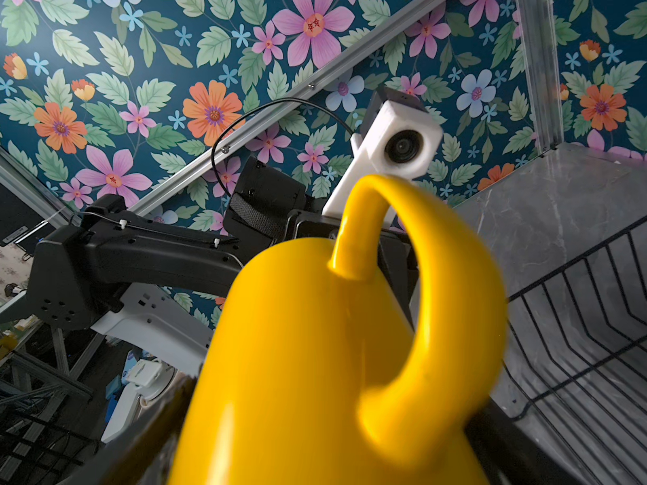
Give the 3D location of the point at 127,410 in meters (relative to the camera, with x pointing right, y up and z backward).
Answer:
(-0.468, -0.376, -0.656)

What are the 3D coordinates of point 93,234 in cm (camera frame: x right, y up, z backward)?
(-22.6, 0.8, -26.4)

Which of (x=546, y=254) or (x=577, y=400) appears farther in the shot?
(x=546, y=254)

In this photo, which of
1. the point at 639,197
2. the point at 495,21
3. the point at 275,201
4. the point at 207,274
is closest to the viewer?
the point at 275,201

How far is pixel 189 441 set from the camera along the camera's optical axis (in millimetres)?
61

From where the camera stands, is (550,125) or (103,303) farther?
(550,125)

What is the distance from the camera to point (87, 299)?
27.7 centimetres

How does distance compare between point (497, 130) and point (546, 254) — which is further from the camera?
point (497, 130)

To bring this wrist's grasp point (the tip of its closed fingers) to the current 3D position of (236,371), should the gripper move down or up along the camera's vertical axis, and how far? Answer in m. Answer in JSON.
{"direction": "up", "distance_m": 0.019}

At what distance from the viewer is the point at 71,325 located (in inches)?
11.45

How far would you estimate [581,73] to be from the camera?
1.703ft

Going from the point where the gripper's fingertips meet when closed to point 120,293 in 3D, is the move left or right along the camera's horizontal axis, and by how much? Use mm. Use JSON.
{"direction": "left", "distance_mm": 231}

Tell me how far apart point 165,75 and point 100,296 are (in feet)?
1.379

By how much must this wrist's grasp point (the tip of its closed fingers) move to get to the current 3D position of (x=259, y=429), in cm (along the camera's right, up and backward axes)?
(-1.1, 1.3, 4.2)

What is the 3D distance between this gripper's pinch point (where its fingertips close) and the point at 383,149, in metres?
0.121

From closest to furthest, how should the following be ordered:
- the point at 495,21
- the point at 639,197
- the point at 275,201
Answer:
1. the point at 275,201
2. the point at 639,197
3. the point at 495,21

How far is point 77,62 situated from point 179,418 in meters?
0.665

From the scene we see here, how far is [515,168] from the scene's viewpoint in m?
0.700

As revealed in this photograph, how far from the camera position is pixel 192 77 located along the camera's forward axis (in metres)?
0.515

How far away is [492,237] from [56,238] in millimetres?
643

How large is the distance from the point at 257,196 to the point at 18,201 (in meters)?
0.753

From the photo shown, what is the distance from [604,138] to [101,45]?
973mm

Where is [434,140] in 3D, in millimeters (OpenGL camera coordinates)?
(61, 53, -149)

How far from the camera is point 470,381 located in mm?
42

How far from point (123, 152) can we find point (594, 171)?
934 millimetres

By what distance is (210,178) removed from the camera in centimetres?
60.9

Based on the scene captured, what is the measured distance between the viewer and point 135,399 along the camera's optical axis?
67.8 cm
